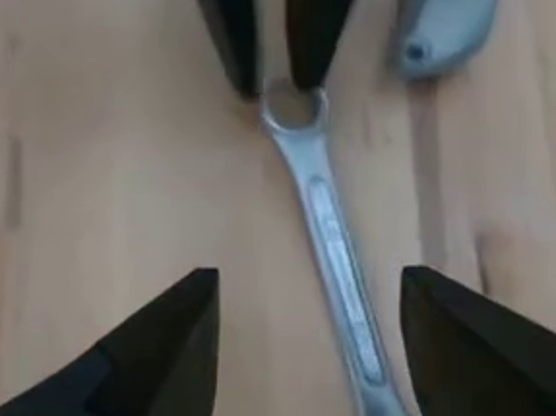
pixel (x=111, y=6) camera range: 19.4 centimetres
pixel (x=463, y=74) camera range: 20.2 centimetres
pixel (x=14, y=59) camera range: 18.7 centimetres
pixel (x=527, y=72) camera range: 20.5 centimetres
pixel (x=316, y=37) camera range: 16.0 centimetres
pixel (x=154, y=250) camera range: 17.8 centimetres
